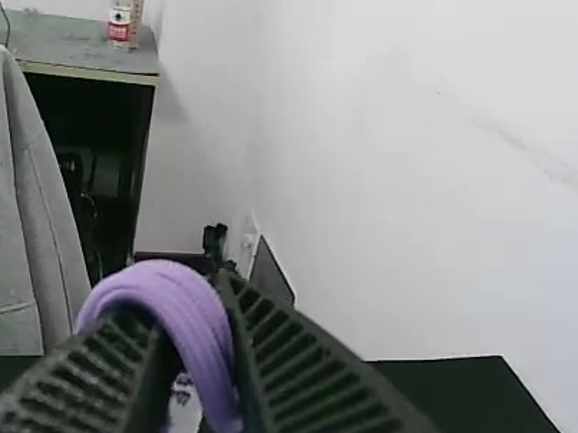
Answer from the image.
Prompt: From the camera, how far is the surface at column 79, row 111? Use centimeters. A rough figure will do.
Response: That's 186 centimeters.

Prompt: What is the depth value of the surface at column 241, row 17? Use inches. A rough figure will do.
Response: That's 68 inches.

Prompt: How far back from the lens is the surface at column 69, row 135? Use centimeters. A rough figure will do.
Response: 190 centimeters.

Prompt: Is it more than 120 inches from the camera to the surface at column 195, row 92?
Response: No.

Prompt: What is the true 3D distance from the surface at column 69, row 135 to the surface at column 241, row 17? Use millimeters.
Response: I get 633 millimeters.

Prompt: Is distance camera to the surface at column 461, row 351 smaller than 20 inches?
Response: No.

